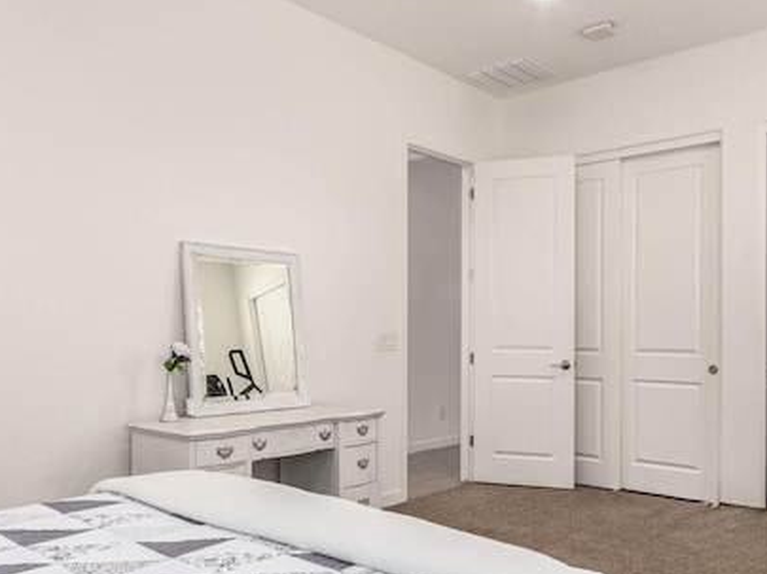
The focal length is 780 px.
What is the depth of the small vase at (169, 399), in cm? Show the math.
Edges: (169, 371), (169, 422)
Physical size ~ 22.7 cm
Apparent size = 422 - 371 = 51 px
Depth = focal length * physical size / apparent size = 780 * 22.7 / 51 = 347.2 cm
